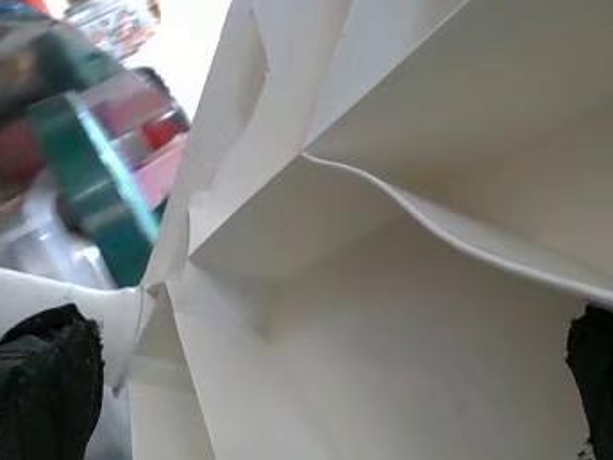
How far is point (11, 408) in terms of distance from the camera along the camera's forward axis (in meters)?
0.07

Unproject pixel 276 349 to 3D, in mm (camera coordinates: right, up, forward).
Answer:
(-8, -30, 177)

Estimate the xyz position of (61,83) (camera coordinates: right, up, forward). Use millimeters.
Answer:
(-298, 177, 883)

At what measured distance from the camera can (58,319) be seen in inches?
3.77

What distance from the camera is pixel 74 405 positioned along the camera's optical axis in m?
0.09

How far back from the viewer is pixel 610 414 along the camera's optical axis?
0.276 ft

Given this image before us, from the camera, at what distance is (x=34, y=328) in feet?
0.30

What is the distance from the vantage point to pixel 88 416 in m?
0.10

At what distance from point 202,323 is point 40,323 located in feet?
0.27

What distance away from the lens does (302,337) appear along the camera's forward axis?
0.17 metres

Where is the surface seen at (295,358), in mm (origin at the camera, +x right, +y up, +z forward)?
(-3, -31, 173)

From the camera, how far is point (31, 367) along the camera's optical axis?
0.257ft

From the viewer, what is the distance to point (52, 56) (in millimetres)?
868
